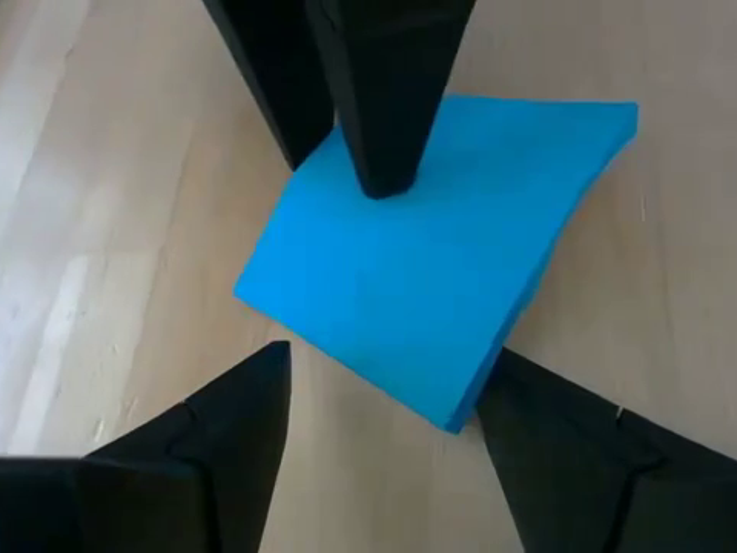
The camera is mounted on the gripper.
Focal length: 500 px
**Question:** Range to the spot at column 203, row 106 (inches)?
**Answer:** around 6.8 inches

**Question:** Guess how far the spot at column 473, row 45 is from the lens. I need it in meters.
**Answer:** around 0.142 meters

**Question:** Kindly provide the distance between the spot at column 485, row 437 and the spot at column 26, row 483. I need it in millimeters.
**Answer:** around 79 millimeters

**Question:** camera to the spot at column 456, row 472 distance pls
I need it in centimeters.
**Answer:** around 10.4 centimeters

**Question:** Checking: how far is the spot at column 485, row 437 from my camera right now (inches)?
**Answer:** around 3.8 inches

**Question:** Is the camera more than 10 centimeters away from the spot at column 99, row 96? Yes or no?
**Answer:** yes

